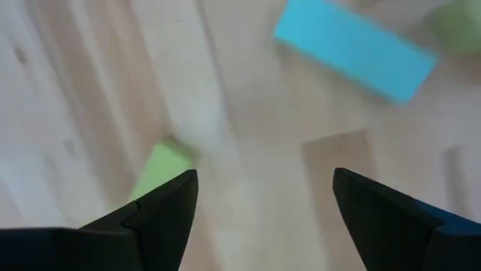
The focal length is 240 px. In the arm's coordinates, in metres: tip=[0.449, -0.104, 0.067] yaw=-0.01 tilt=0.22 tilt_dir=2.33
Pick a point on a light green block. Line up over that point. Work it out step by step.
Light green block: at (157, 169)
Spot straight below the gripper: (271, 146)
Error right in the image: about -0.084 m
Error up in the image: about -0.017 m
Image right, in the arm's axes = (cos(yaw), sin(yaw)) = (cos(-0.01), sin(-0.01)) = (1.000, -0.010)
Image up, in the arm's axes = (-sin(yaw), cos(yaw)) = (0.010, 1.000)
Move = error right * image right + error up * image up = -0.084 * (1.000, -0.010) + (-0.017) * (0.010, 1.000) = (-0.084, -0.016) m
Target = tip + move = (0.449, -0.104) + (-0.084, -0.016) = (0.365, -0.120) m
Length of the move = sqrt((-0.084)^2 + (-0.016)^2) = 0.086 m
Lined up already (within 0.02 m)? 0.086 >= 0.02, so no
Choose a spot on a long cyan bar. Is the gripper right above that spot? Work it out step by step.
Long cyan bar: at (353, 49)
Spot straight below the gripper: (271, 146)
Error right in the image: about 0.047 m
Error up in the image: about 0.063 m
Image right, in the arm's axes = (cos(yaw), sin(yaw)) = (cos(-0.01), sin(-0.01)) = (1.000, -0.010)
Image up, in the arm's axes = (-sin(yaw), cos(yaw)) = (0.010, 1.000)
Move = error right * image right + error up * image up = 0.047 * (1.000, -0.010) + 0.063 * (0.010, 1.000) = (0.048, 0.063) m
Target = tip + move = (0.449, -0.104) + (0.048, 0.063) = (0.497, -0.041) m
Length of the move = sqrt(0.048^2 + 0.063^2) = 0.079 m
Lined up (within 0.02 m)? 0.079 >= 0.02, so no
